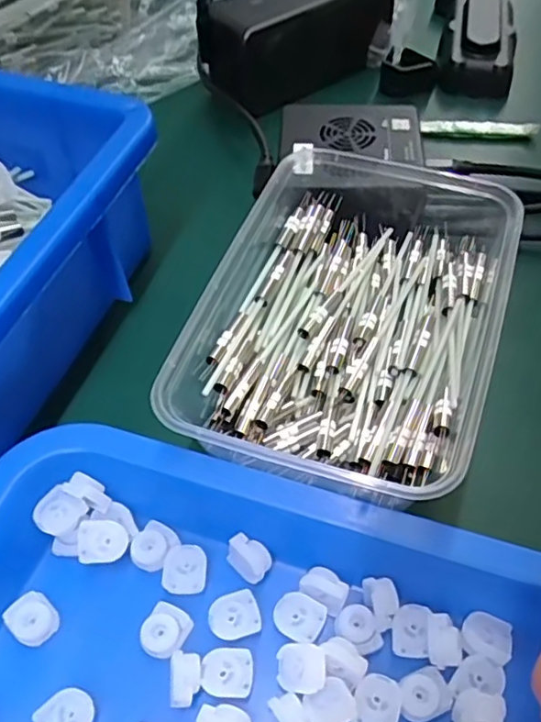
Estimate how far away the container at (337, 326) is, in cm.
27.6
